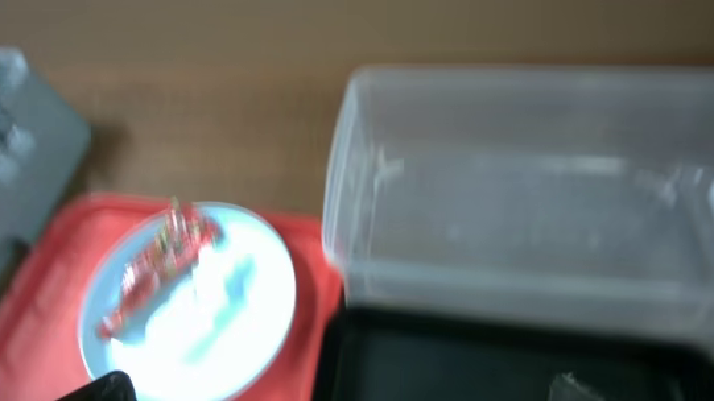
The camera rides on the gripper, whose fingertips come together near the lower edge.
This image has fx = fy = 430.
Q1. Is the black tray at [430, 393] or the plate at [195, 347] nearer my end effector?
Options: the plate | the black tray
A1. the black tray

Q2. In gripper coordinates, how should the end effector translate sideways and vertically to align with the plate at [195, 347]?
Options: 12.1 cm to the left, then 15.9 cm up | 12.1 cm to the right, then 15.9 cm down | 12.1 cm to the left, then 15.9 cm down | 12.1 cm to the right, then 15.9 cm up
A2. 12.1 cm to the left, then 15.9 cm down

